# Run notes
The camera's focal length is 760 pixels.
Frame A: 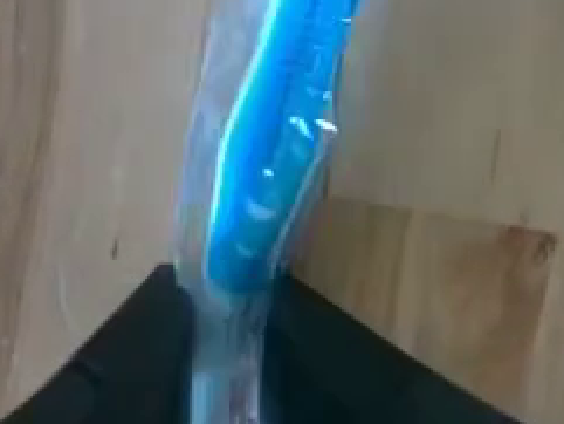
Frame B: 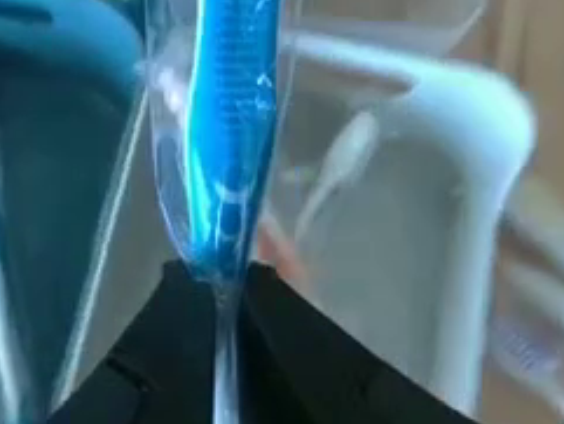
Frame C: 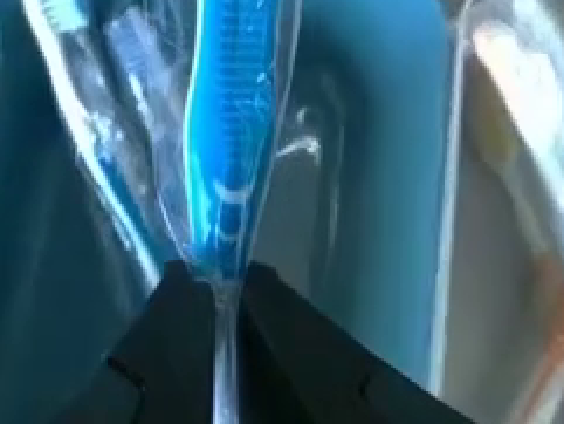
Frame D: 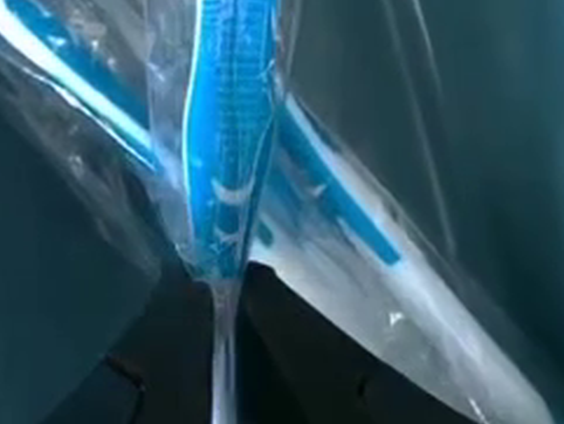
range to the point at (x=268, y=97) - 4.0 inches
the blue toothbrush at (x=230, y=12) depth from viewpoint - 3.9 inches
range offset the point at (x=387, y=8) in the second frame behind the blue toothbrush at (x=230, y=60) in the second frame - 11.0 inches
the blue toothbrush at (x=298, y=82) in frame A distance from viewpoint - 3.8 inches
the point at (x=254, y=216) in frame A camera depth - 3.8 inches
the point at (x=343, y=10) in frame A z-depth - 3.8 inches
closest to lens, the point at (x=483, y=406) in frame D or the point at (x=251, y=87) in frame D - the point at (x=251, y=87) in frame D
